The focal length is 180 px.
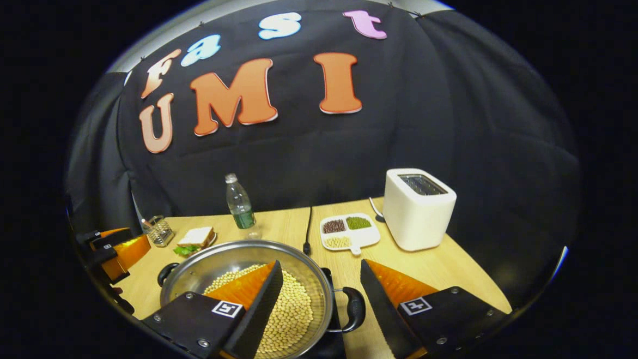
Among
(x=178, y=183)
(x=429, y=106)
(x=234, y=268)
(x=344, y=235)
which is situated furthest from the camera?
(x=178, y=183)

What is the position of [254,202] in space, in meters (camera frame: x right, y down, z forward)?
(-0.280, 0.111, 0.708)

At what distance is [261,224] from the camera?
0.564m

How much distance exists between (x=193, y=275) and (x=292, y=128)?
1.903 feet

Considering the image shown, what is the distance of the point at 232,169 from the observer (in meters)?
0.646

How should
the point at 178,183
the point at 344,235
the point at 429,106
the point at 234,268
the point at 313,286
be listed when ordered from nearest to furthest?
the point at 313,286 < the point at 234,268 < the point at 344,235 < the point at 429,106 < the point at 178,183

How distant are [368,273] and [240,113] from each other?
0.666m

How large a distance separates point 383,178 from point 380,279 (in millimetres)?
635

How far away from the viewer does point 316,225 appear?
52.2cm

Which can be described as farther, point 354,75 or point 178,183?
point 178,183

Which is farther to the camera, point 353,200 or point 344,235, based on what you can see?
point 353,200

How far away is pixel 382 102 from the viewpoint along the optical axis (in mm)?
543

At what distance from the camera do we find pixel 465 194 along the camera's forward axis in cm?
56.1

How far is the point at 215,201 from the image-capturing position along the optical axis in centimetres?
69.2

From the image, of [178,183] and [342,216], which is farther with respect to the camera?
[178,183]

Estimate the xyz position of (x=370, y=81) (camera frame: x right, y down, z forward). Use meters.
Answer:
(0.183, -0.401, 0.506)

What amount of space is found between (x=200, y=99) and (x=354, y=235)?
803 millimetres

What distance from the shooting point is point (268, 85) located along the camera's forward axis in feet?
1.732

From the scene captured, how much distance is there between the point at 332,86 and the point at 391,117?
0.825 ft

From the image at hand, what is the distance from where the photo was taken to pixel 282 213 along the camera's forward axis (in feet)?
2.069

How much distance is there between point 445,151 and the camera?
60.9 centimetres

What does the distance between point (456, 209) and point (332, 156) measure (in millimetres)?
636

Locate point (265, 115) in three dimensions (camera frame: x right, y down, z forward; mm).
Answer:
(-192, -264, 569)
